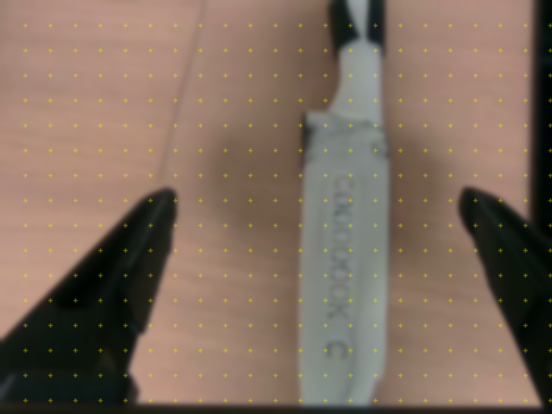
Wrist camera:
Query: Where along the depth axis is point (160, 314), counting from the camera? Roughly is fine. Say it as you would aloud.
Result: Two hundred twelve millimetres
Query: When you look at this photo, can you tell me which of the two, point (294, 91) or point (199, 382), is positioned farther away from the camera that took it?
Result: Point (294, 91)
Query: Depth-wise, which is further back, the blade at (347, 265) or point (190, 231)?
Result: Point (190, 231)
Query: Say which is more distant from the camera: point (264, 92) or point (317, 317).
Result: Point (264, 92)
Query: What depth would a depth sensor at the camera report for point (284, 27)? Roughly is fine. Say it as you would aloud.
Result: Two hundred fifty-two millimetres
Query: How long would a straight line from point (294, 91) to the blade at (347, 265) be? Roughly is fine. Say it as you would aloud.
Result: One hundred fifteen millimetres
